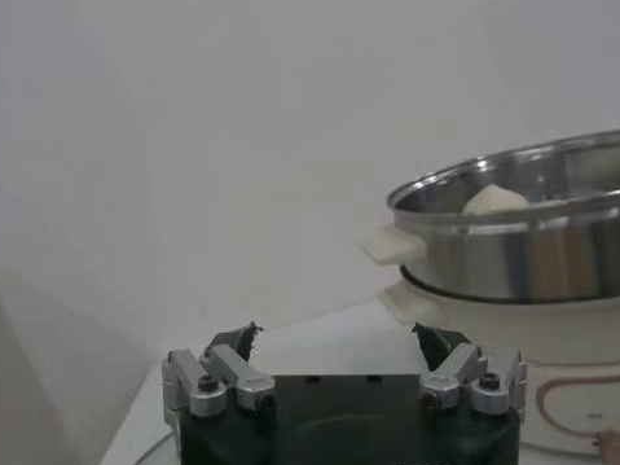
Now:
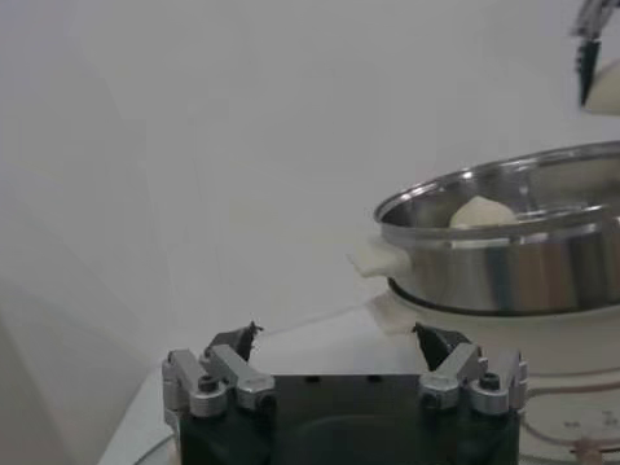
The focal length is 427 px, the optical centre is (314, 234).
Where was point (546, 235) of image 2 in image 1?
[567, 219]
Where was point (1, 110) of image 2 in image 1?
[4, 100]
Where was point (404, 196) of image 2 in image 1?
[417, 184]
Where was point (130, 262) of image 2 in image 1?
[133, 254]
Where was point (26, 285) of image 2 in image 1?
[29, 278]
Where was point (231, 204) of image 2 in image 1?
[236, 196]
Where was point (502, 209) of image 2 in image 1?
[517, 197]
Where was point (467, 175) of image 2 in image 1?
[482, 164]
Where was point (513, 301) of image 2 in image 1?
[531, 288]
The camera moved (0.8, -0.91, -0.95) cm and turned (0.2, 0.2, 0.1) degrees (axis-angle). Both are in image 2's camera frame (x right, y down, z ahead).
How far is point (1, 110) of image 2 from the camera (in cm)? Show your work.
Match in image 1: (4, 100)
Lens distortion: small
Without the rotation = (4, 100) rotated by (-0.2, -0.2, -0.1) degrees = (2, 102)
Shift in y = 102 − 110 = -8 px, too small to triangulate
Estimated depth ≈ 63.3 cm
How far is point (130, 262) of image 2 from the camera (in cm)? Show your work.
Match in image 1: (133, 254)
Lens distortion: small
Without the rotation = (133, 254) rotated by (-0.2, -0.2, -0.1) degrees = (131, 256)
Shift in y = 256 − 262 = -6 px, too small to triangulate
Estimated depth ≈ 70.6 cm
